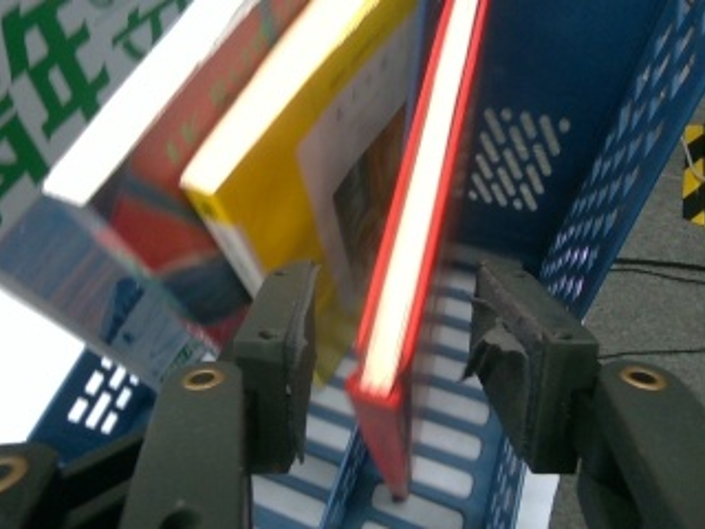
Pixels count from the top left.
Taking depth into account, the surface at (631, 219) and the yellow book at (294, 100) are 13 cm apart.
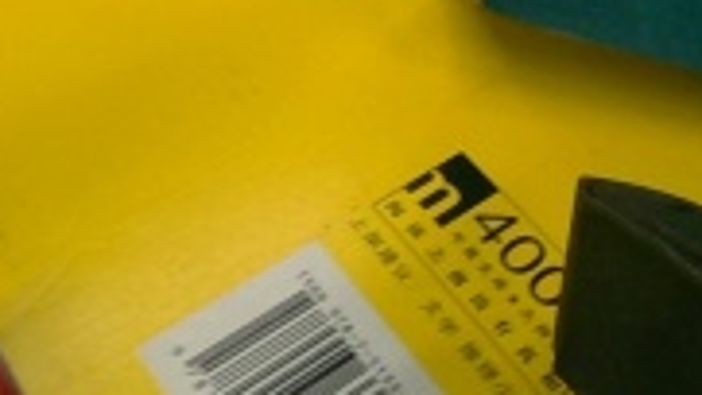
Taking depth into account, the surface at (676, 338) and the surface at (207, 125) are 7 cm apart.
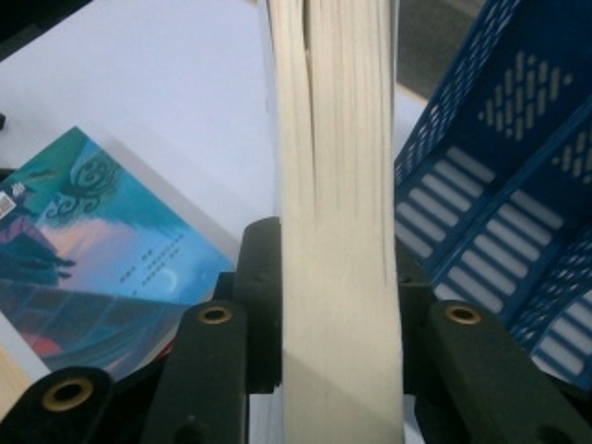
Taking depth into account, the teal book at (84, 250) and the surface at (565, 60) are 44 cm apart.
